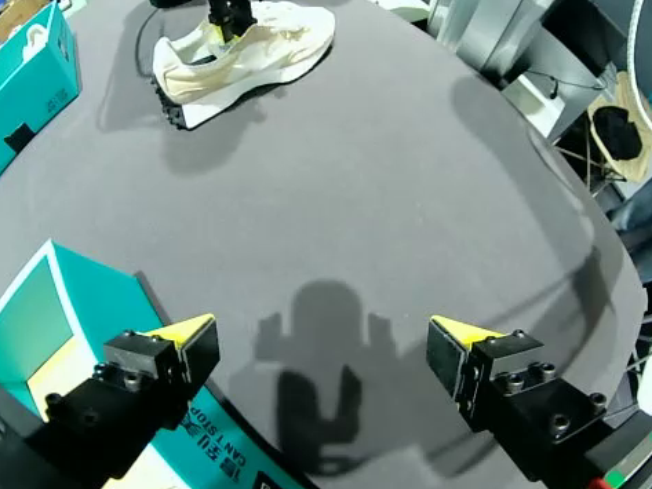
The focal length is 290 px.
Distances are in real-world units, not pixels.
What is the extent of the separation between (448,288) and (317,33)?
38.4 cm

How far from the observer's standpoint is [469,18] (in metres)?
0.545

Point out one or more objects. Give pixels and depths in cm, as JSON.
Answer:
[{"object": "shoe", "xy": [250, 43], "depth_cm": 28.0}]

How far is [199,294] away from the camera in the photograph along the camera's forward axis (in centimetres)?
28.2

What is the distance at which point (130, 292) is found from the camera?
0.241 m

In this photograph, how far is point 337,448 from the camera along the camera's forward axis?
24.8cm

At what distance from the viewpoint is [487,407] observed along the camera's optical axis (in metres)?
0.062

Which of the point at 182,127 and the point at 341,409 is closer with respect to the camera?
the point at 341,409

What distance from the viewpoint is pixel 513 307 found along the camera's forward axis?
30.1 cm

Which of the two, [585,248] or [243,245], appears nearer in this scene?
[243,245]

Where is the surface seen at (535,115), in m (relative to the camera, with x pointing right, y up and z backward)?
(0.686, 0.407, -0.701)

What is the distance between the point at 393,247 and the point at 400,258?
1.4 centimetres

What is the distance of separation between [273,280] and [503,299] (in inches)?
10.63

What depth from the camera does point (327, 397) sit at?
0.264 metres

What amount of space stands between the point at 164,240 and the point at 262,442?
242mm

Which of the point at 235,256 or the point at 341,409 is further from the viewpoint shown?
the point at 235,256

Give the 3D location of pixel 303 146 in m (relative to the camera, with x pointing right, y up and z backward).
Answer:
(-0.027, 0.118, -0.338)

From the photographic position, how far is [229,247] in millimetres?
298
